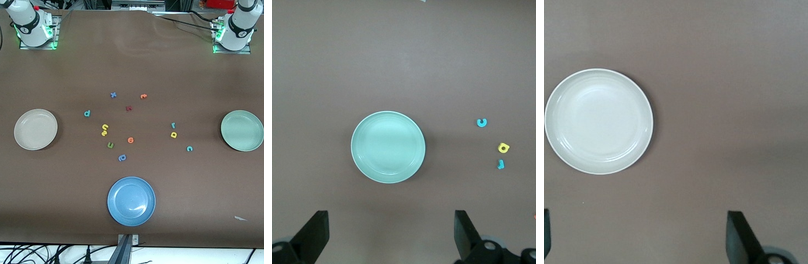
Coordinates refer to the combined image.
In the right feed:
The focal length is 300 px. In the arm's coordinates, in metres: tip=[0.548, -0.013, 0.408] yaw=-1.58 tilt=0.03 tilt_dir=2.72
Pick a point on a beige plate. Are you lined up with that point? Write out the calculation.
Beige plate: at (598, 120)
Spot straight below the gripper: (655, 109)
Gap right in the image ≈ -0.107 m
Gap up in the image ≈ -0.018 m
Image right, in the arm's axes = (cos(yaw), sin(yaw)) = (cos(-1.58), sin(-1.58)) = (-0.009, -1.000)
Image up, in the arm's axes = (-sin(yaw), cos(yaw)) = (1.000, -0.009)
Move = gap right · image right + gap up · image up = -0.107 · (-0.009, -1.000) + (-0.018) · (1.000, -0.009) = (-0.017, 0.107) m
Goal = tip + move = (0.548, -0.013) + (-0.017, 0.107) = (0.531, 0.094) m
Distance to move = √((-0.017)² + 0.107²) = 0.108 m
Lined up (within 0.02 m)? 0.108 ≥ 0.02, so no
